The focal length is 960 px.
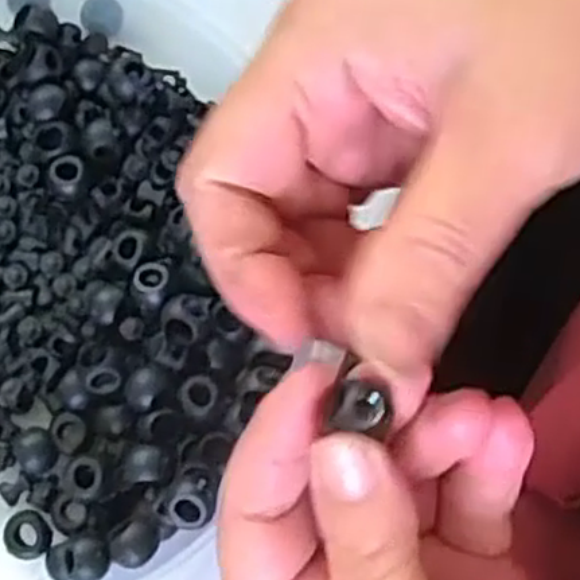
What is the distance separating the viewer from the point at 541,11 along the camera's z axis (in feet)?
0.641

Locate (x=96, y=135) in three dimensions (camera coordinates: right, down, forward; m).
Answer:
(-0.068, -0.054, 0.332)

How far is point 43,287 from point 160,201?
50 millimetres

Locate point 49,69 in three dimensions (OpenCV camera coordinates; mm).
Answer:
(-86, -79, 339)

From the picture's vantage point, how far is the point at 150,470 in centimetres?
29.6

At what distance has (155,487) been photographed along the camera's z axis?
0.963 feet

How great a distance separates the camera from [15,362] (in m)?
0.323

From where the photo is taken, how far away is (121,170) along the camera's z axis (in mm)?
333

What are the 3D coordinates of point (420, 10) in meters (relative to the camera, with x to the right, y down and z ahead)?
(0.026, -0.057, 0.201)

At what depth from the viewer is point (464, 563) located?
0.246 metres

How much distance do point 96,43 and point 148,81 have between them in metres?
0.030

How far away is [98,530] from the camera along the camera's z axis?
298 millimetres

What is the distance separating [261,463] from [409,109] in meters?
0.085

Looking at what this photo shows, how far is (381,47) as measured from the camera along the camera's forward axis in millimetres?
202

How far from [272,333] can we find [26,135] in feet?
0.568

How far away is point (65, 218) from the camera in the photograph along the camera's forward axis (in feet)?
1.100
